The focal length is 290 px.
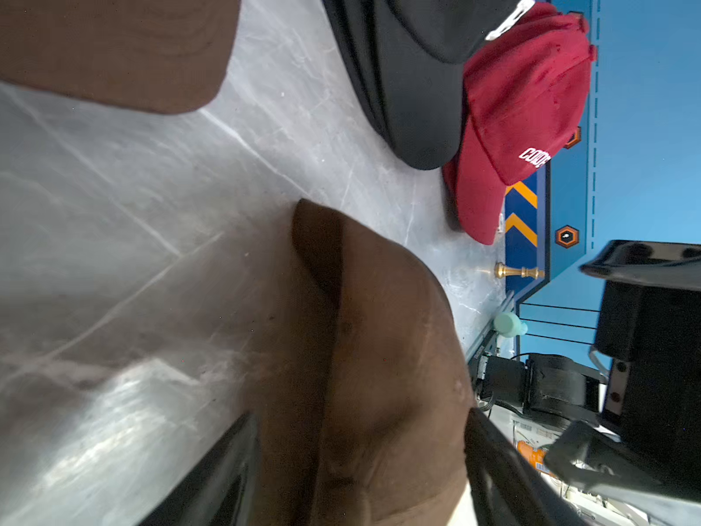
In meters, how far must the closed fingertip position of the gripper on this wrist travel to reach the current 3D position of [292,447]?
0.106

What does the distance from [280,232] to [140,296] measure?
0.069m

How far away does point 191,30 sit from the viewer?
0.107 meters

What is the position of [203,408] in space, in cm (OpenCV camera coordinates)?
(-6.6, 6.1, 13.7)

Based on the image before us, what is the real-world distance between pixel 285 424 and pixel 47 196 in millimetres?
143

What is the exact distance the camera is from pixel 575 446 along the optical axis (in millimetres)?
170

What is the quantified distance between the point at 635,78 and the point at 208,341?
0.782 meters

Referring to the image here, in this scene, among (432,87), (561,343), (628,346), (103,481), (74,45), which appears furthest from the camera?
(561,343)

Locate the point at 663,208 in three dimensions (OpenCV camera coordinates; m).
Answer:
(0.586, -0.096, 0.519)

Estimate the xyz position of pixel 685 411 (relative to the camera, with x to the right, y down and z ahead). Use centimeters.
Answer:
(18.3, 7.6, 15.2)

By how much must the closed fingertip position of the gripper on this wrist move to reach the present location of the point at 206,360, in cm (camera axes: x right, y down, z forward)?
(-7.0, -0.8, 4.1)

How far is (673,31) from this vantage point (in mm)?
473

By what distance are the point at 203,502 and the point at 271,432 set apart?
0.109 meters

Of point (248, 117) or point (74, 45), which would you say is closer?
point (74, 45)

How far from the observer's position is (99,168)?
0.106 meters

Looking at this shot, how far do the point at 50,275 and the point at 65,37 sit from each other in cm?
6.5

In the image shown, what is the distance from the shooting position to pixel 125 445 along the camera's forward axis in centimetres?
11.6

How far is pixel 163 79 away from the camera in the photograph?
97mm

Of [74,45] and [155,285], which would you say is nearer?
[74,45]

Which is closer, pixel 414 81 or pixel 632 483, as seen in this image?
pixel 632 483

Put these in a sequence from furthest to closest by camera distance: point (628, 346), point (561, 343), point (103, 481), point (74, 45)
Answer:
point (561, 343) > point (628, 346) > point (103, 481) > point (74, 45)

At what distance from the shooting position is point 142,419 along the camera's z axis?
0.119 m

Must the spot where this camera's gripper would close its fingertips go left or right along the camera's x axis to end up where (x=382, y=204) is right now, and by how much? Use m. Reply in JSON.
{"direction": "right", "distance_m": 0.021}

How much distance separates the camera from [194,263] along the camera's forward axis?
131 mm

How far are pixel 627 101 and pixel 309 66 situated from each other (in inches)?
26.39

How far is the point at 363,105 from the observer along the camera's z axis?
21.4cm

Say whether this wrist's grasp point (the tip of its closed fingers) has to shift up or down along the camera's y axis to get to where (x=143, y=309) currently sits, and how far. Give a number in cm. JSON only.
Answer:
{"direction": "up", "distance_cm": 3.2}
